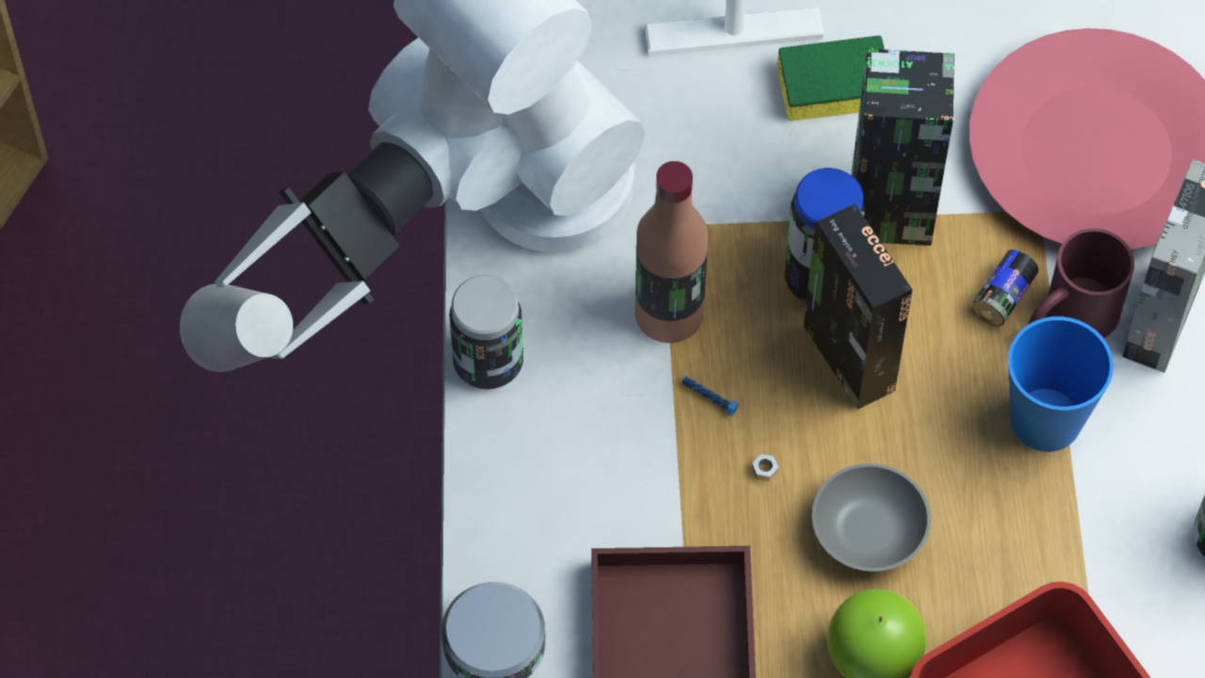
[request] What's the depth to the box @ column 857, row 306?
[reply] approx. 9.0 ft
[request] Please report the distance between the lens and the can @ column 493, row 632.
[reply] approx. 9.0 ft
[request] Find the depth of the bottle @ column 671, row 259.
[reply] approx. 9.1 ft
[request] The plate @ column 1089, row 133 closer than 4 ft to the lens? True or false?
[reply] false
